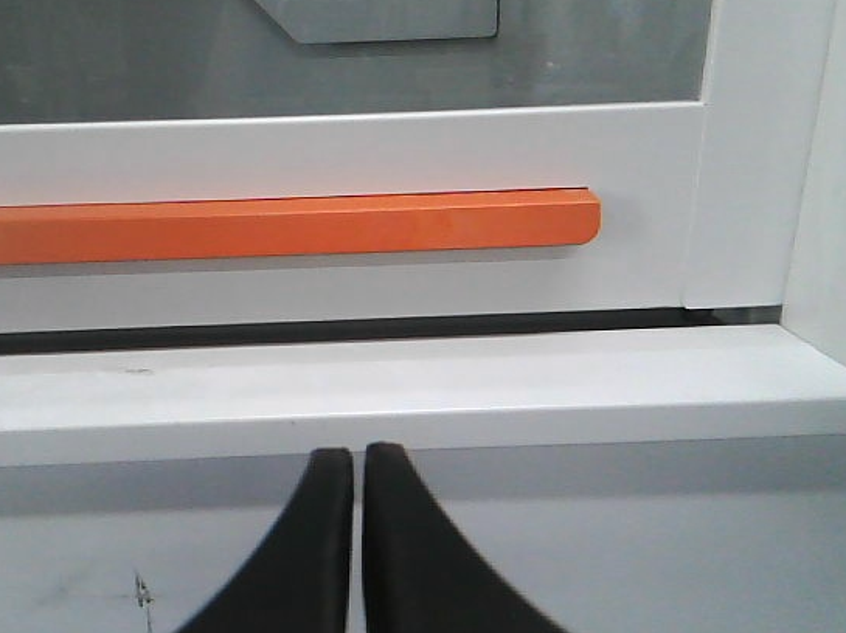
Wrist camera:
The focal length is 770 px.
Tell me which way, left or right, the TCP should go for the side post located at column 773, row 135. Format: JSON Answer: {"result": "right"}
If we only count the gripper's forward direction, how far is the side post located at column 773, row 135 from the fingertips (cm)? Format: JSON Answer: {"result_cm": 26.6}
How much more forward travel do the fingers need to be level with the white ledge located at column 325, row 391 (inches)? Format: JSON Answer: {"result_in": 8.8}
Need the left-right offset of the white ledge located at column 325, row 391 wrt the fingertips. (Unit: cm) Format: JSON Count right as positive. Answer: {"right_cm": -1.2}
